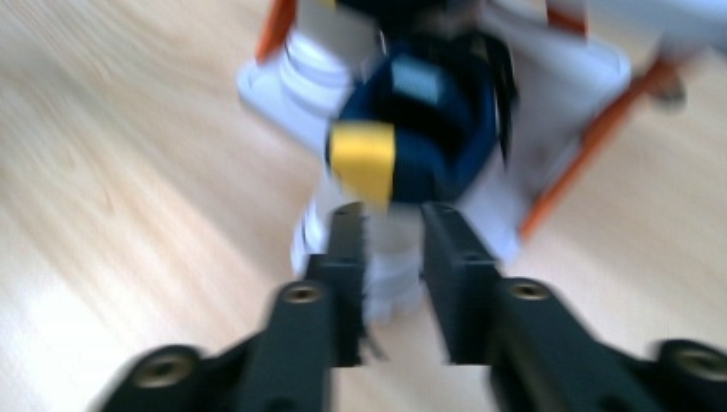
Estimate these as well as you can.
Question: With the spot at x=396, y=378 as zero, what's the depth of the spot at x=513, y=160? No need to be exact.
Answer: approximately 3 inches

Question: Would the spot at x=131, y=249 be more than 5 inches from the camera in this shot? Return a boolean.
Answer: true

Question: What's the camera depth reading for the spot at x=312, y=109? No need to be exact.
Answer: approximately 11 inches

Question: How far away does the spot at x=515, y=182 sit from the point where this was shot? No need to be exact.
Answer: approximately 10 inches

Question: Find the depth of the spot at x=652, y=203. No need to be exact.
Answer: approximately 11 inches

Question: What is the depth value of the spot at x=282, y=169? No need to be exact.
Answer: approximately 10 inches

